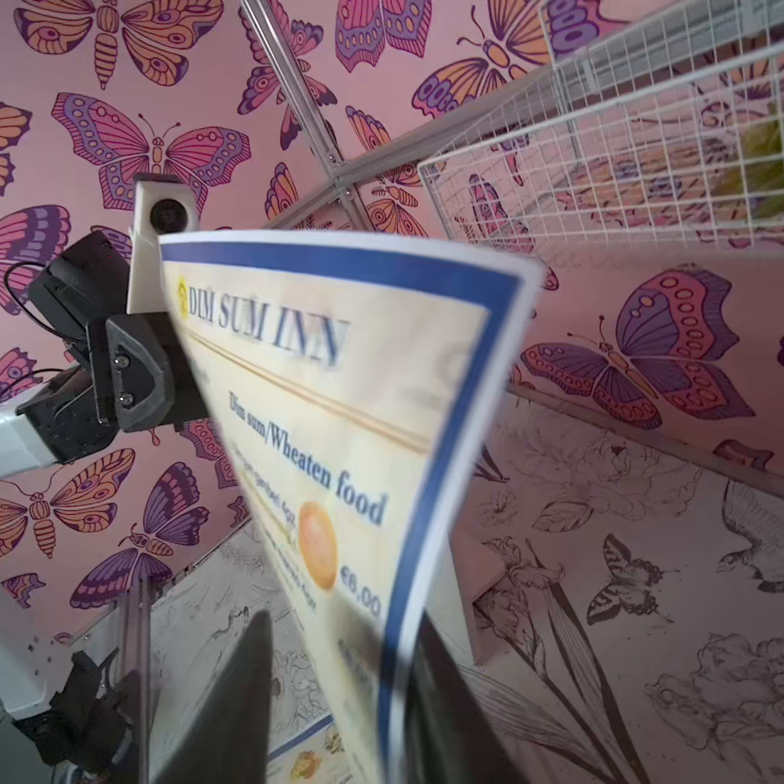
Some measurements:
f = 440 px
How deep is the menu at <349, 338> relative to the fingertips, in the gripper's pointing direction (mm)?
7
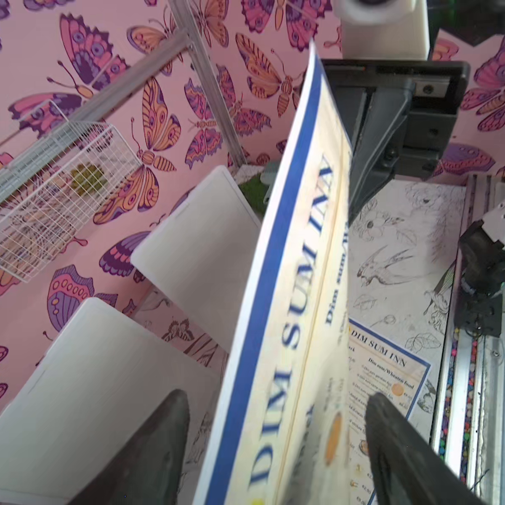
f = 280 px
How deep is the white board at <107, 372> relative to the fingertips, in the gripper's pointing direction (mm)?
242
